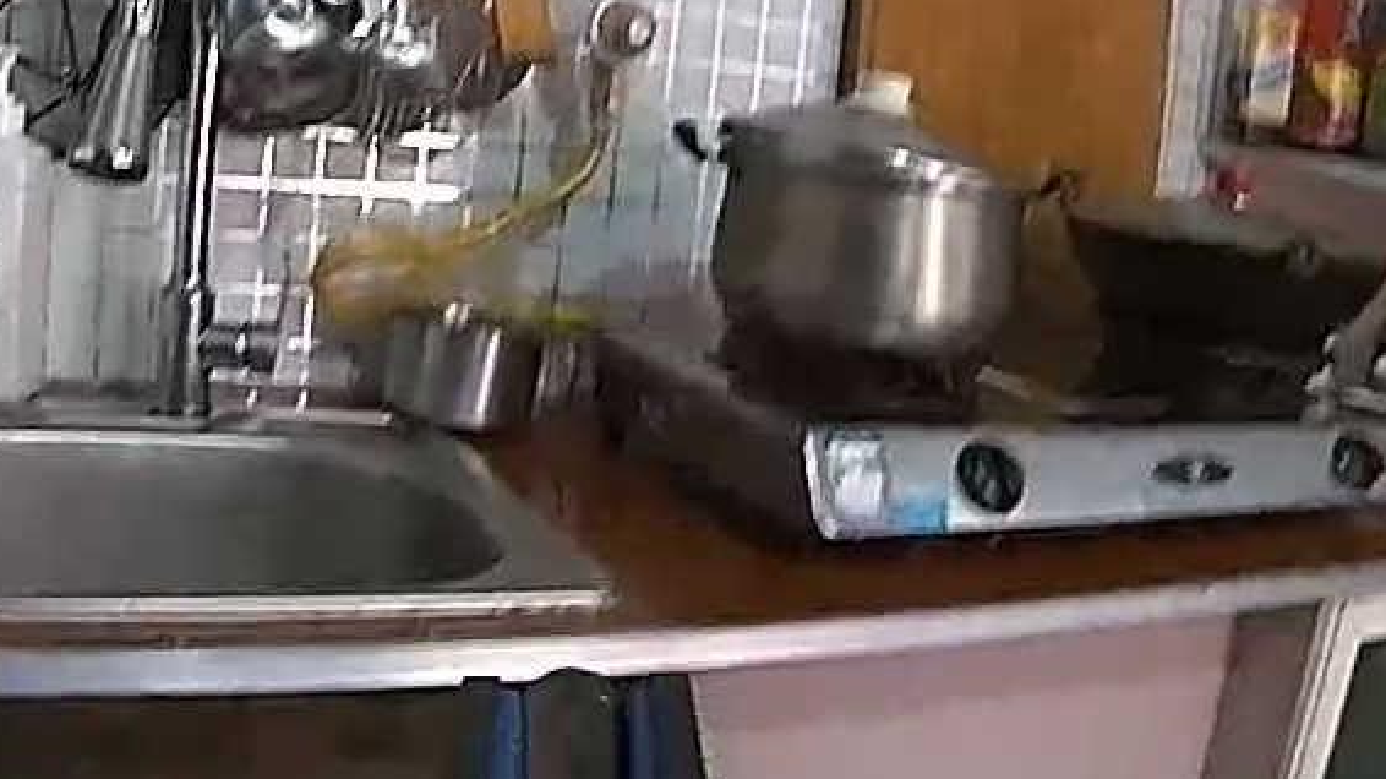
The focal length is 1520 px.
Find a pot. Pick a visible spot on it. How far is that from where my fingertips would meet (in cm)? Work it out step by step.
Where the fingertips would meet: pixel (566, 748), depth ≈ 13.1 cm
Pot: pixel (863, 238), depth ≈ 107.5 cm
Forward = object depth - fingertip depth = 107.5 - 13.1 = 94.4 cm
Right of the fingertips ≈ 21.2 cm
Down from the fingertips ≈ -11.8 cm
Straight-line distance = √(forward² + right² + down²) = √(94.4² + 21.2² + (-11.8)²) = 97.5 cm
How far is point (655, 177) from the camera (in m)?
1.396
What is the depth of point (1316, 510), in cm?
120.1
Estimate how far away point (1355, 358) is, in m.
1.794
